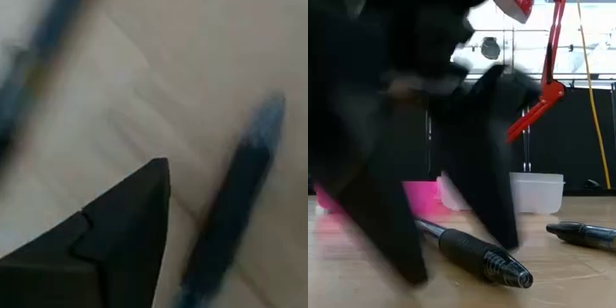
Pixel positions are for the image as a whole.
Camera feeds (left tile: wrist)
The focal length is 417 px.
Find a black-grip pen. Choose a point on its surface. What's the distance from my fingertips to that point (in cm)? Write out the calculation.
Where the fingertips would meet: pixel (249, 169), depth ≈ 11.0 cm
Black-grip pen: pixel (234, 198), depth ≈ 11.0 cm
Ahead = object depth - fingertip depth = 11.0 - 11.0 = 0.0 cm
Right of the fingertips ≈ -0.4 cm
Down from the fingertips ≈ 0.8 cm
Straight-line distance = √(ahead² + right² + down²) = √(0.0² + (-0.4)² + 0.8²) = 0.9 cm
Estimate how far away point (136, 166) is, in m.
0.114
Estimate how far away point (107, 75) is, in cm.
11.9
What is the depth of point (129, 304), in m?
0.072
